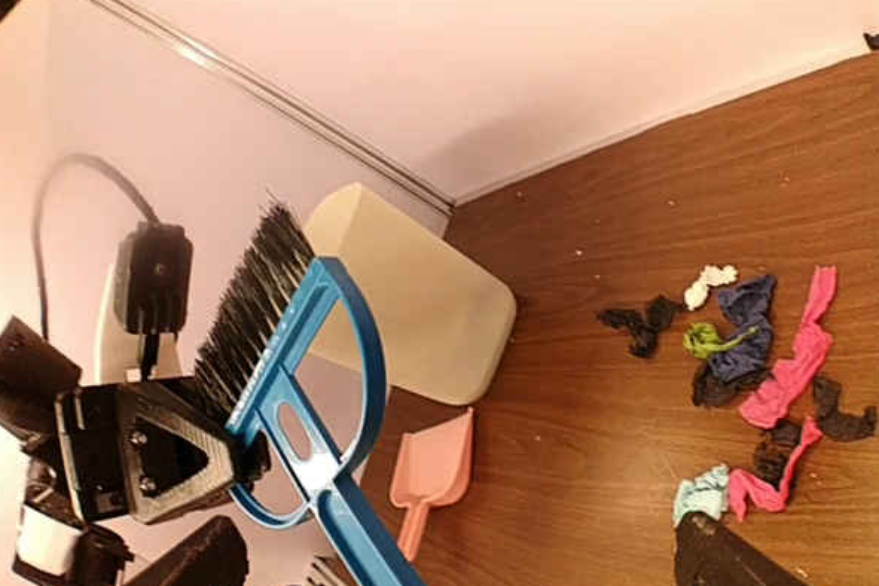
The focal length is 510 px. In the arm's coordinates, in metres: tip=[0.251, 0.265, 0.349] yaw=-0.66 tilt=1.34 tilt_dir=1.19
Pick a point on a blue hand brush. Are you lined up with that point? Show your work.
Blue hand brush: at (284, 290)
Going straight down, the gripper lands at: (826, 580)
Gap right in the image ≈ -0.037 m
Gap up in the image ≈ 0.079 m
Image right, in the arm's axes = (cos(yaw), sin(yaw)) = (cos(-0.66), sin(-0.66)) = (0.790, -0.613)
Image up, in the arm's axes = (-sin(yaw), cos(yaw)) = (0.613, 0.790)
Move = gap right × image right + gap up × image up = -0.037 × (0.790, -0.613) + 0.079 × (0.613, 0.790) = (0.019, 0.085) m
Target = tip + move = (0.251, 0.265) + (0.019, 0.085) = (0.270, 0.350) m
Length of the move = √(0.019² + 0.085²) = 0.087 m
Lined up (within 0.02 m)? 0.087 ≥ 0.02, so no
